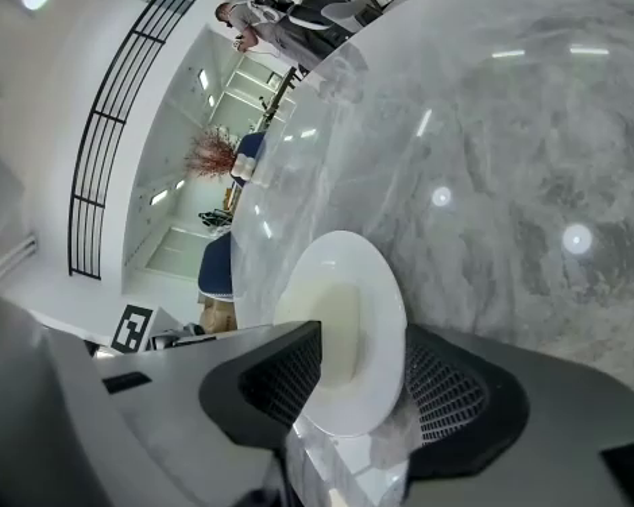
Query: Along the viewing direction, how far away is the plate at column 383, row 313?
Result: 11.8 cm.
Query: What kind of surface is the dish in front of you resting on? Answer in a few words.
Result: A glossy, marble-look tabletop
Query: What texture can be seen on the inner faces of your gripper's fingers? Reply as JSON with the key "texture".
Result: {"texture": "grid-like"}
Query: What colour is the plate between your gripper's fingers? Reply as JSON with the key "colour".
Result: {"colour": "white"}
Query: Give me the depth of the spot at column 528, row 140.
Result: 5.8 cm.
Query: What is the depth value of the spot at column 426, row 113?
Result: 11.5 cm.
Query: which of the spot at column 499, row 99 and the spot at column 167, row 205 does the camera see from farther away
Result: The spot at column 167, row 205.
